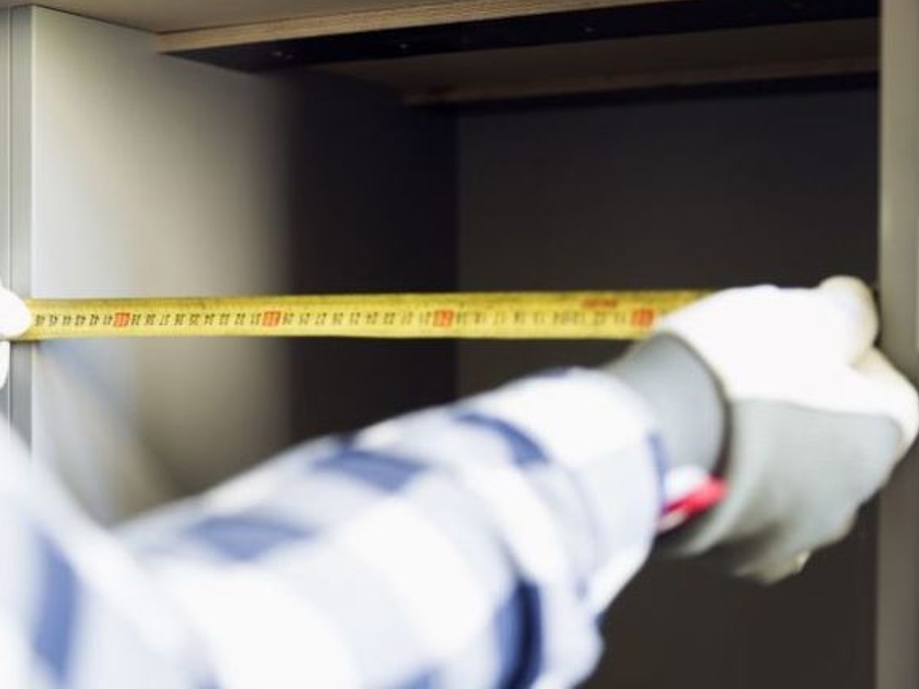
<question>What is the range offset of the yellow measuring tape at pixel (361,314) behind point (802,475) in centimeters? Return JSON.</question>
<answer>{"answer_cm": 25.9}</answer>
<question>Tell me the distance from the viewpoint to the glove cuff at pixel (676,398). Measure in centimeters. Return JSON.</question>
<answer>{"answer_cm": 88.4}</answer>
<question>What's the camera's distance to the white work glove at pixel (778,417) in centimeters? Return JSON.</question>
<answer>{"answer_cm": 89.1}</answer>
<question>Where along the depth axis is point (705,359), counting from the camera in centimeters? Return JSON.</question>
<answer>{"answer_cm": 90.0}</answer>
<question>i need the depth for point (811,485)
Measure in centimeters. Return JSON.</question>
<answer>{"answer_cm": 89.8}</answer>
